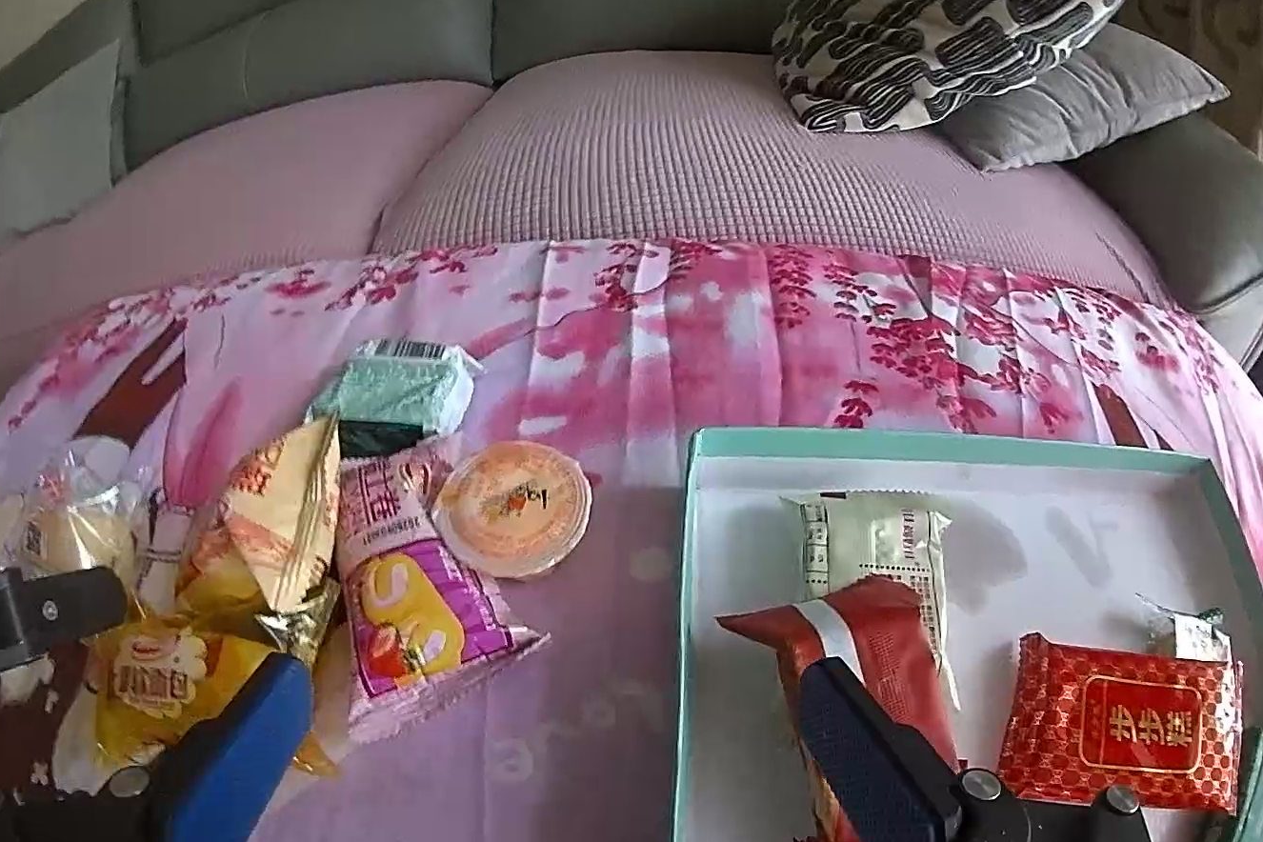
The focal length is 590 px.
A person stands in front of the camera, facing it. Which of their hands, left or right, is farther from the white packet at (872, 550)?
right

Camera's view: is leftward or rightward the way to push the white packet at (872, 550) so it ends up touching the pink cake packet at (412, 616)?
leftward

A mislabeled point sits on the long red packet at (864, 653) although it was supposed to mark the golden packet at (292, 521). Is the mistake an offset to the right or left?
right

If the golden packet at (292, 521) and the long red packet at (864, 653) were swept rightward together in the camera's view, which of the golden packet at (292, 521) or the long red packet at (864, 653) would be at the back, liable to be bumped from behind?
the golden packet

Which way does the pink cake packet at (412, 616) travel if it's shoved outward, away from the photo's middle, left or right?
left

